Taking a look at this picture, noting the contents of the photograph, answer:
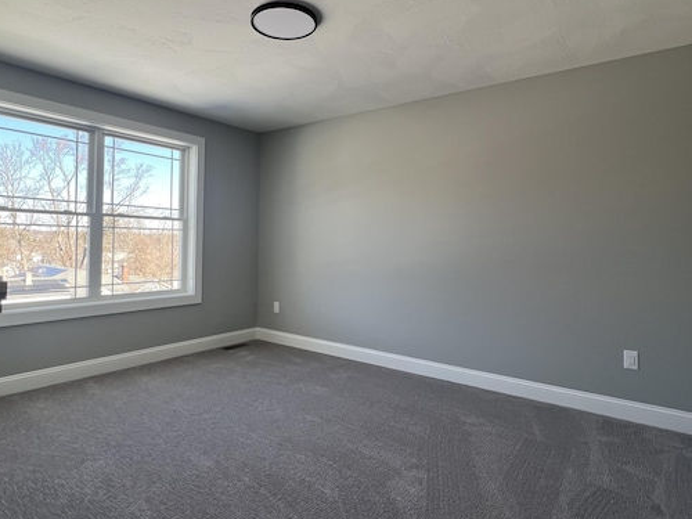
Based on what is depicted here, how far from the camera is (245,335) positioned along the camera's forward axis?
17.1ft

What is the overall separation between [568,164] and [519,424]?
76.6 inches

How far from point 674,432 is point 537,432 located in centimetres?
91

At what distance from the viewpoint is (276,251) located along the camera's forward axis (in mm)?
5191

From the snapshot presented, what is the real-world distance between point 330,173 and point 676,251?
3.03 meters

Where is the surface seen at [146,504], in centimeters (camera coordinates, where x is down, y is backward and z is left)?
(112, -198, 92)

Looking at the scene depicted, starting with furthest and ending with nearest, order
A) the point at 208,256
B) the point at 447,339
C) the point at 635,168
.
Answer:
the point at 208,256
the point at 447,339
the point at 635,168

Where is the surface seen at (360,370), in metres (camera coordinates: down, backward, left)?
(1.04, -4.20, -0.12)

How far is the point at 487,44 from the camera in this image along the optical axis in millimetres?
2924

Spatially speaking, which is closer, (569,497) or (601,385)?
(569,497)

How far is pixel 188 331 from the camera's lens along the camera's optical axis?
15.0ft

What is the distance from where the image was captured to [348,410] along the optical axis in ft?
10.5

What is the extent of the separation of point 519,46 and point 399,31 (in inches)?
34.6

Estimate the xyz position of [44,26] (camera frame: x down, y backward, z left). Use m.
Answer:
(-1.47, -2.52, 1.91)

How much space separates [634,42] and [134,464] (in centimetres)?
400

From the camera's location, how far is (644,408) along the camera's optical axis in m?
3.17

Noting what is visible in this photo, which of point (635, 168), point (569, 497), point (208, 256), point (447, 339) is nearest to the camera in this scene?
point (569, 497)

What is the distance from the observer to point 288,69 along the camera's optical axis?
130 inches

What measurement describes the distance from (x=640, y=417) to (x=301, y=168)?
3.75 m

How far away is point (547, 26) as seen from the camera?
2.70 meters

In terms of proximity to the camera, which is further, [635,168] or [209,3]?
[635,168]

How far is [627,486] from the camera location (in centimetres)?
235

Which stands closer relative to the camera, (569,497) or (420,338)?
(569,497)
